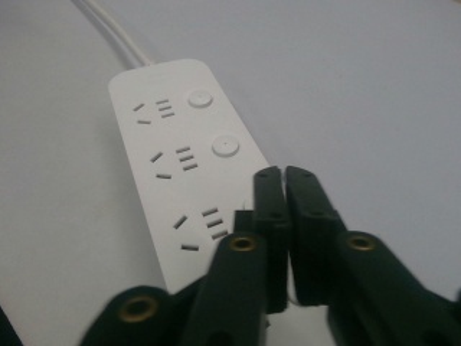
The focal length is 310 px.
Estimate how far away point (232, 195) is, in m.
0.155
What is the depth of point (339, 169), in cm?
20.8
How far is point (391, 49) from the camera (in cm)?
30.3
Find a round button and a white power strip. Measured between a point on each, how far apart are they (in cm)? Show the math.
Round button: pixel (225, 146), depth ≈ 17.1 cm
White power strip: pixel (193, 153), depth ≈ 17.0 cm
Gap in the image plane ≈ 1.7 cm
Depth gap = 17.1 - 17.0 = 0.1 cm
Distance = √(gap in the image plane² + depth gap²) = √(1.7² + 0.1²) = 1.7 cm
